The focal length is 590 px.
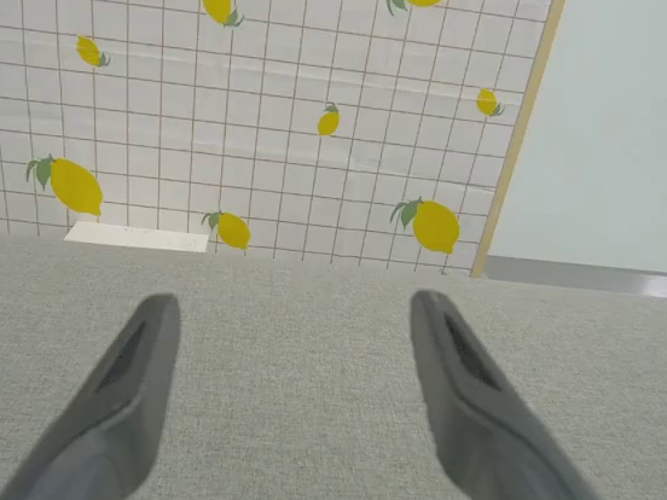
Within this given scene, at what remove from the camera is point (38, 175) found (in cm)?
91.8

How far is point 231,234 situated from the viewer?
998 millimetres

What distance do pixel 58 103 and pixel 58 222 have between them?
0.664ft

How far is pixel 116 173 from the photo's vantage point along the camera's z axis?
3.049ft

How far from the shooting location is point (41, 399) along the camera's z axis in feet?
0.930

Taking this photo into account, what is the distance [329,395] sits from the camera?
32.1cm

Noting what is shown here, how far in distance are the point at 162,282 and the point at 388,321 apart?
0.527 feet

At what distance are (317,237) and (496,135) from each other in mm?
325

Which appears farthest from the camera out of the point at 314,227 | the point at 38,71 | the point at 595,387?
the point at 314,227

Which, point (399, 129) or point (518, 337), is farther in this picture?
point (399, 129)

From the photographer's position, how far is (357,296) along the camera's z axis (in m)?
0.431

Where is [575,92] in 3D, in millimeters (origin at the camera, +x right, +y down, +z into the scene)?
(433, -285, 1127)

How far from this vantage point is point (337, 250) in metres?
1.023

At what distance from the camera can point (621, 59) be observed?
43.65 inches

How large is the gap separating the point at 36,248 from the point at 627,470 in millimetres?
413

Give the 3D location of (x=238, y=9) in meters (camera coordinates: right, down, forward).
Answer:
(-0.136, -0.344, 0.845)

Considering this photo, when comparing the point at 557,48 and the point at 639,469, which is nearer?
the point at 639,469

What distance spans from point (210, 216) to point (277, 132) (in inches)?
7.08

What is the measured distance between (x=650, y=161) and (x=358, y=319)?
1016mm

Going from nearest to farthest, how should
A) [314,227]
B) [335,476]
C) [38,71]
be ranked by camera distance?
[335,476]
[38,71]
[314,227]

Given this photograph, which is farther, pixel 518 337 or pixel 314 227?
pixel 314 227

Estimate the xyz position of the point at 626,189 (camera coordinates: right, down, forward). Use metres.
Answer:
(0.567, -0.119, 1.222)

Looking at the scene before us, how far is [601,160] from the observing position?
3.907 feet
